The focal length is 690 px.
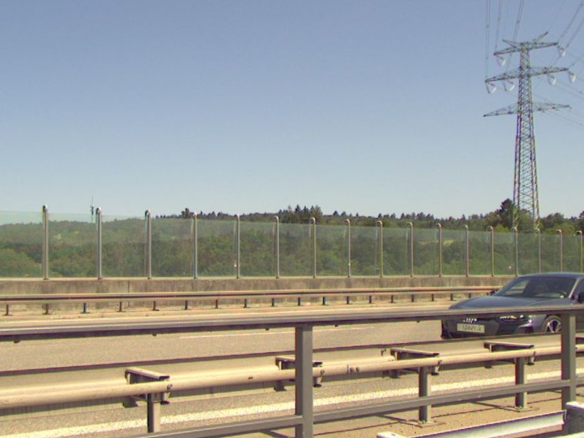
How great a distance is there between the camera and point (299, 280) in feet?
98.5

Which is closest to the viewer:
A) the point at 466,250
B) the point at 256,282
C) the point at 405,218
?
the point at 256,282

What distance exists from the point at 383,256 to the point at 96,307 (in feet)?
49.3

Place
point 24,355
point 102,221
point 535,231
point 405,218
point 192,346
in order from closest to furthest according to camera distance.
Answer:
point 24,355 < point 192,346 < point 102,221 < point 405,218 < point 535,231

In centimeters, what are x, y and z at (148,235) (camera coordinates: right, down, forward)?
(-552, 58, 2611)

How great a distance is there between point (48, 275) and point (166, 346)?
1235 centimetres

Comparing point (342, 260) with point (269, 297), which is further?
point (342, 260)

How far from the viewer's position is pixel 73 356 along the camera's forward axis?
10.9 m

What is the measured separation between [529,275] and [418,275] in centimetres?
879

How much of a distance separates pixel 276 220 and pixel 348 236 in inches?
157

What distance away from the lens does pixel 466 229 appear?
3698 centimetres

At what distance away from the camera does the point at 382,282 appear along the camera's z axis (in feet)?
103

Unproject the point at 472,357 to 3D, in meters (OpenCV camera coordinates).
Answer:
(1.77, 1.33, 7.13)

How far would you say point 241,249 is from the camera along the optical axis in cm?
2828

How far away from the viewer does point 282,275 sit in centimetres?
2946

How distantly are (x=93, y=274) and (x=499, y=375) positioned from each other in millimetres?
17555

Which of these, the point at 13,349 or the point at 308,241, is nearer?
the point at 13,349

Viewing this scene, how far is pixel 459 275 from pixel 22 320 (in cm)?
2413

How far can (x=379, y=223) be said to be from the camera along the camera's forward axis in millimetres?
33128

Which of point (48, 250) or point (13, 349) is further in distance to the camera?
point (48, 250)

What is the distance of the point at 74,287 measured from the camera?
77.7 feet

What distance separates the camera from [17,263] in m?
22.7

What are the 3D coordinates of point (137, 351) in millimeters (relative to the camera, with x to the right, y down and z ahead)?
(-2651, 2190, 11598)
